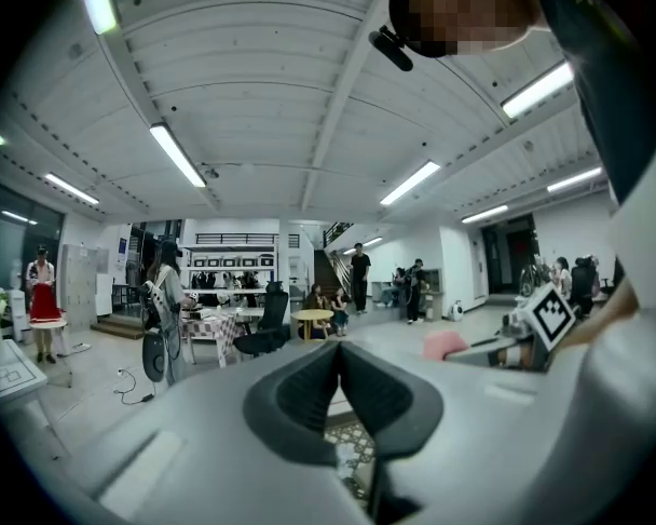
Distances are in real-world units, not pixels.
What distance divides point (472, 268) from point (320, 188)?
4838 millimetres

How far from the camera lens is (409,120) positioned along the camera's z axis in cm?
137.3

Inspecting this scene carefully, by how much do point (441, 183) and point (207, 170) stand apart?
3.520 meters

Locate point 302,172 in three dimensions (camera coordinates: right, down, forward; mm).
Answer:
(-420, -1454, 2418)

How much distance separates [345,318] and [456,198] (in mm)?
3793

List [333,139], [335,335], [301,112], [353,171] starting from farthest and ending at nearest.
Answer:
[335,335]
[353,171]
[333,139]
[301,112]

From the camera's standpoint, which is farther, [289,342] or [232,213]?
[232,213]

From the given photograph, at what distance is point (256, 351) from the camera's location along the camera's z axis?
5.255ft

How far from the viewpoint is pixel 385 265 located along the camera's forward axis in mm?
5382

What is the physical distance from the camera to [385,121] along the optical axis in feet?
4.709

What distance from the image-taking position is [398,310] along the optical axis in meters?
4.171

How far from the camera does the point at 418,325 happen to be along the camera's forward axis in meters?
3.337

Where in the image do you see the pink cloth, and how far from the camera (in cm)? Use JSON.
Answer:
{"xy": [443, 345], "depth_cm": 20.2}

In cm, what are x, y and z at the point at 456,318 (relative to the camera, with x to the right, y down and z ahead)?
(304.2, 133.9, 312.0)

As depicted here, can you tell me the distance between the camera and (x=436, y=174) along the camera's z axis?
2.281 meters

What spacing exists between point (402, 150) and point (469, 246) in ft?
13.221

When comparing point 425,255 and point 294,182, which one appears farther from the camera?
point 425,255

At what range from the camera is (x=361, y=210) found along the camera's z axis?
3.970 m
